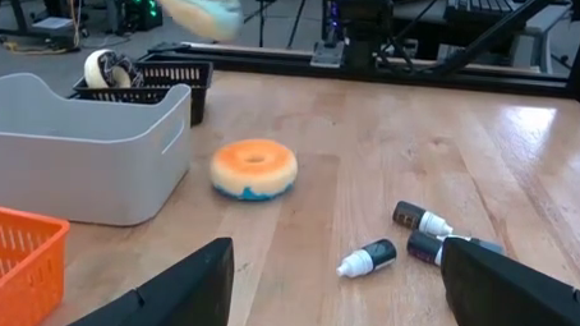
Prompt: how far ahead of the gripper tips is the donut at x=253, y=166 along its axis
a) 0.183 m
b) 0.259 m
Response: b

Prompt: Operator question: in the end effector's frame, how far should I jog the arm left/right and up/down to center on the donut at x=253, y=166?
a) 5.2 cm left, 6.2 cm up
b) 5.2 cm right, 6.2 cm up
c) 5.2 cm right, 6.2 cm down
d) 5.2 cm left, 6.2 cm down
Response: d

